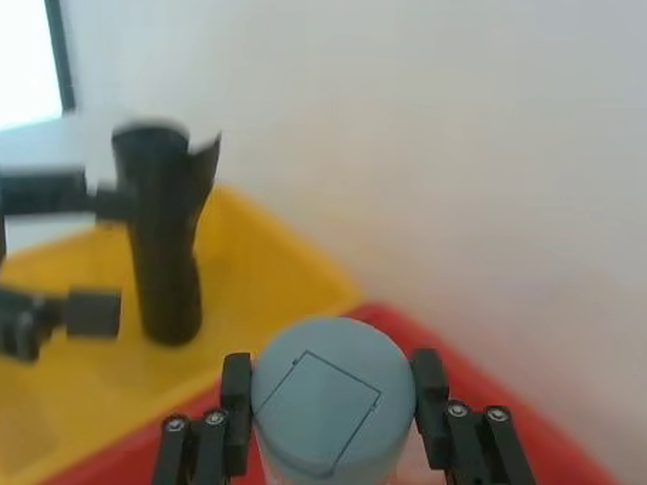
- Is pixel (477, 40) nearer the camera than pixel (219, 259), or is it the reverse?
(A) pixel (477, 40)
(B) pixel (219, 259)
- (A)
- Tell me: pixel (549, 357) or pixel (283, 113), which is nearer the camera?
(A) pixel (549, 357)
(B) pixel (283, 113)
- (A)
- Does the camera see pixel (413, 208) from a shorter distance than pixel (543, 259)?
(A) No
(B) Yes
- (A)
